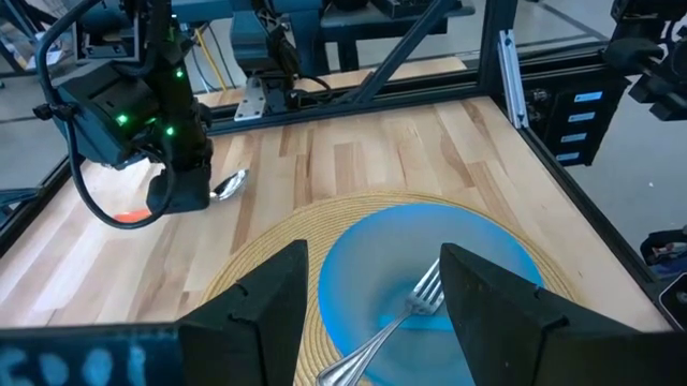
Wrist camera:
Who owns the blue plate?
I can't tell who owns it from a photo.
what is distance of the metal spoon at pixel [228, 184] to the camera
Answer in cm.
Looks like 50.2 centimeters.
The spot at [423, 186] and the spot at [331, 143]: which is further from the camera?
The spot at [331, 143] is the more distant one.
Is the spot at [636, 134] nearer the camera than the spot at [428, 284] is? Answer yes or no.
no
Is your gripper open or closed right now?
My gripper is open, with a clear gap between its two black fingers.
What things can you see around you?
I can see a blue plate on a round woven placemat, a fork, a spoon, a wooden tabletop, a black frame and another robot arm with green lights.
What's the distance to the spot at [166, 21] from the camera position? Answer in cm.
30.8 centimeters, roughly.
